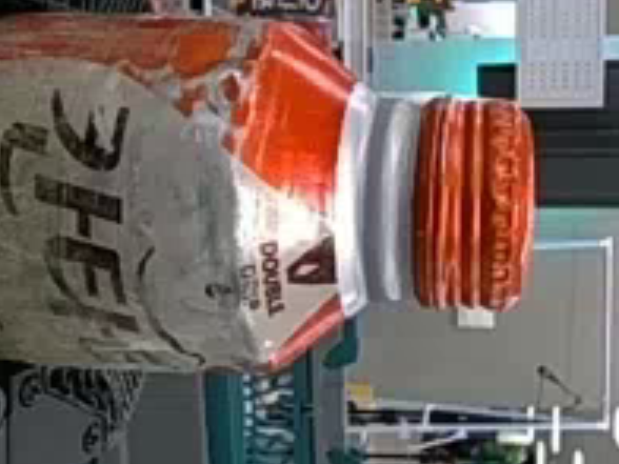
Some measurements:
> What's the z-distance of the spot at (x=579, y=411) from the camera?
2.301 m
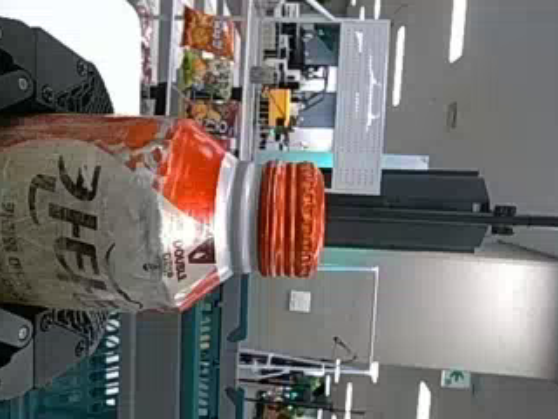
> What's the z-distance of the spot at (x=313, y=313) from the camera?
2.348 m
